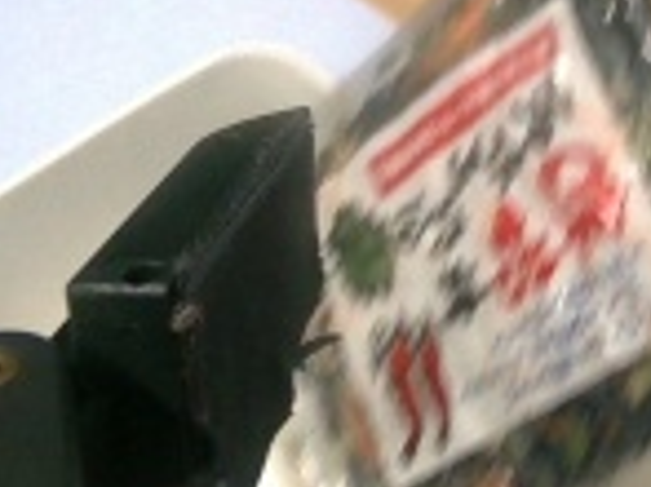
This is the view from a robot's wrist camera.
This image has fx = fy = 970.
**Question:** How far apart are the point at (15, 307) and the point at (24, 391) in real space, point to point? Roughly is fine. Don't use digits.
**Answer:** Twenty-nine centimetres.

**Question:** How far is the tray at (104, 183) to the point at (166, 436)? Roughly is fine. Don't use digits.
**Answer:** Twenty-seven centimetres.

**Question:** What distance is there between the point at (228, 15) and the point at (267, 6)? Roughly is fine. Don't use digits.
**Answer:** Two centimetres.

